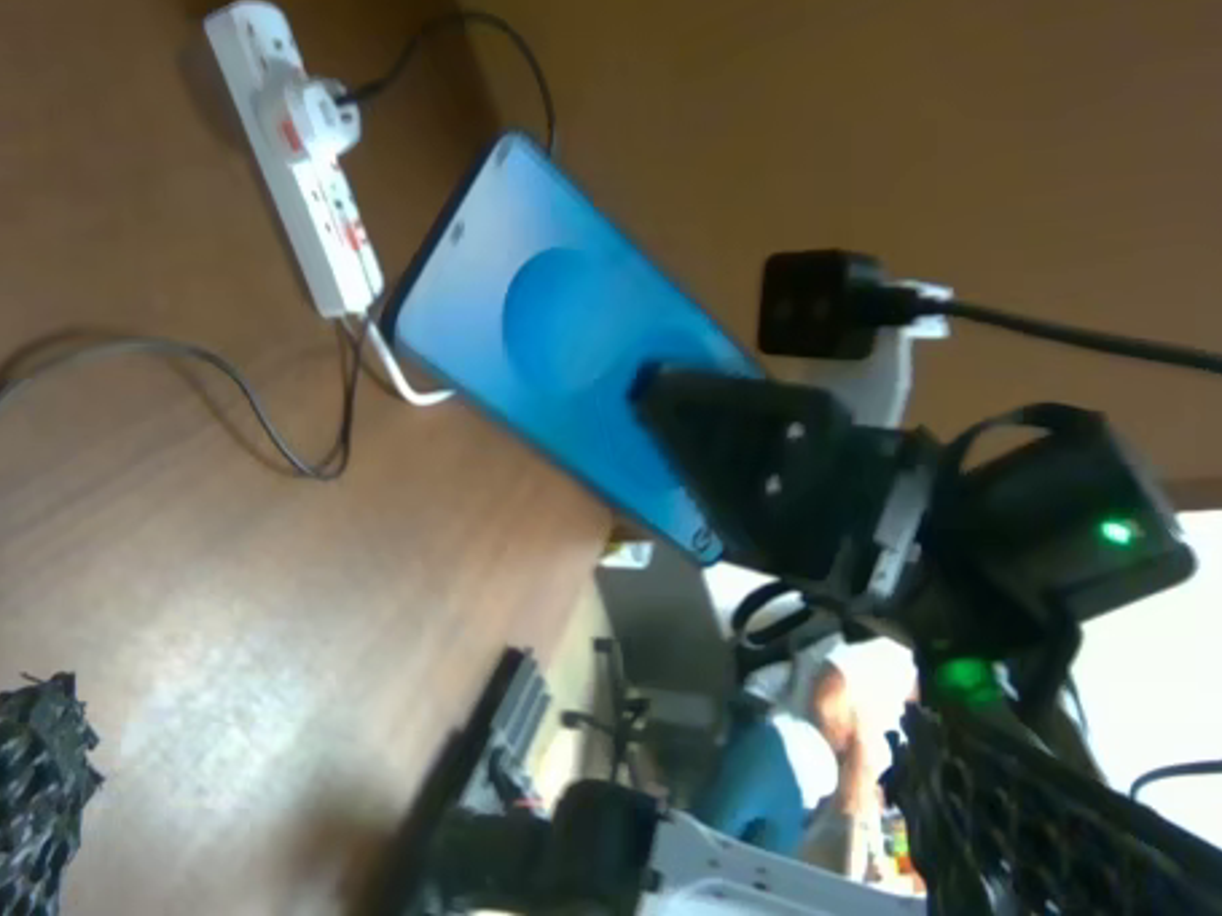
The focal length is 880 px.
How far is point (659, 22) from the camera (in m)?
0.837
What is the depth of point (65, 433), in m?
0.419
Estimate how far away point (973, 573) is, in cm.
34.1
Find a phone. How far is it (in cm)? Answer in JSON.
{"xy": [535, 310], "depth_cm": 26.4}
